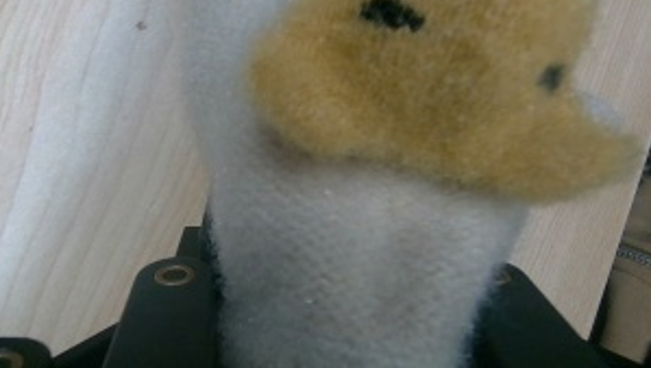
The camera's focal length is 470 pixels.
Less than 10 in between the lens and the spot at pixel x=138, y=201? Yes
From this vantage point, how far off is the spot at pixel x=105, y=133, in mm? 184
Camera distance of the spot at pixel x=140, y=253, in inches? 7.0
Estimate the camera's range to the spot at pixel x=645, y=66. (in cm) 25.3
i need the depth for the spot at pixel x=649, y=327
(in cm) 24.3
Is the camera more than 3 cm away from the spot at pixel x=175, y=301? Yes
